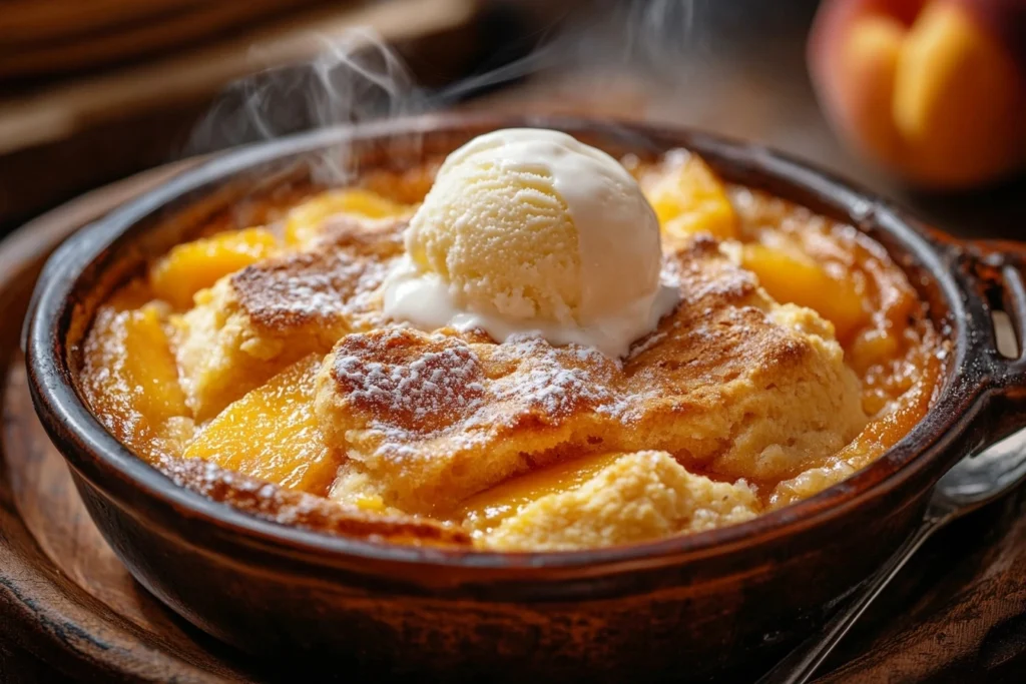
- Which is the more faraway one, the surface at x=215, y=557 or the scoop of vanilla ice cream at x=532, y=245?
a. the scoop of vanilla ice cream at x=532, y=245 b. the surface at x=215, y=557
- a.
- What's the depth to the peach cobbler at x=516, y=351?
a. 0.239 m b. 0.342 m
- b.
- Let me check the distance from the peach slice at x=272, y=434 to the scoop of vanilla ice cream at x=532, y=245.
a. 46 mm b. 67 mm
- b.
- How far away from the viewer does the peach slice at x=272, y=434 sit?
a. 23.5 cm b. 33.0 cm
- b.
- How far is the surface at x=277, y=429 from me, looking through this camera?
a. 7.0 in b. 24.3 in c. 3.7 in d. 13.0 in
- d.
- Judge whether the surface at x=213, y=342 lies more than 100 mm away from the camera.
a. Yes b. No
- a.
